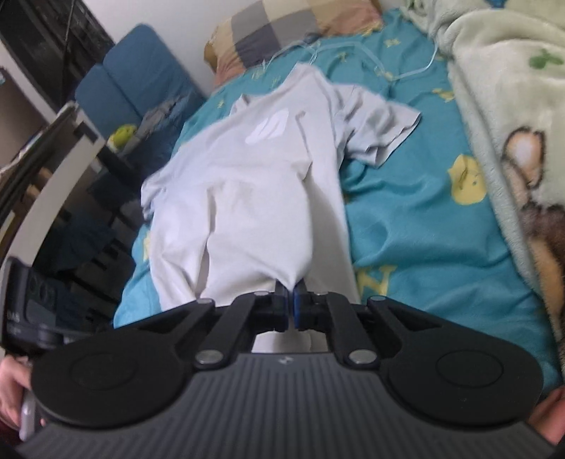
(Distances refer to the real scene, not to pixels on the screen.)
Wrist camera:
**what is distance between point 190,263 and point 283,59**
0.756 metres

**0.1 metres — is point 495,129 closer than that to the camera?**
No

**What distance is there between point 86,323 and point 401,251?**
1.351 metres

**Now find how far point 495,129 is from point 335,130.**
0.206 metres

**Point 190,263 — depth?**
0.274 metres

